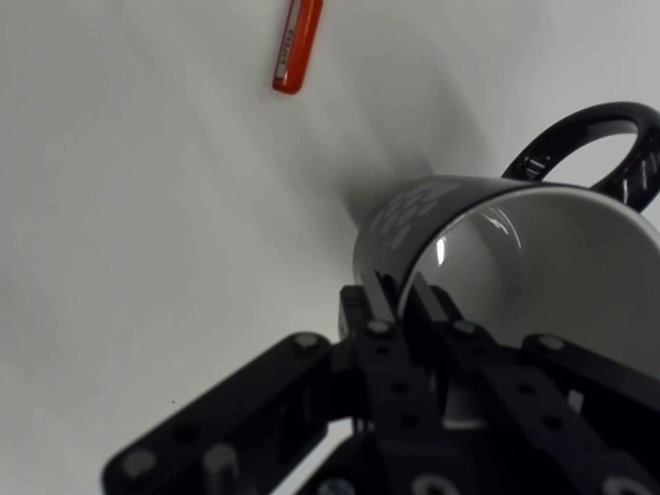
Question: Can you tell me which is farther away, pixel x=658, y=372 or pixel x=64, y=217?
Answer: pixel x=64, y=217

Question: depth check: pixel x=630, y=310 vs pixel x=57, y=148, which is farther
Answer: pixel x=57, y=148

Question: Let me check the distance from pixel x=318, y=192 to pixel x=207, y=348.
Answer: approx. 124 mm

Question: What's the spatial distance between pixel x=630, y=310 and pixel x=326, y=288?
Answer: approx. 168 mm

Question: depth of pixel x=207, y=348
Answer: approx. 319 mm

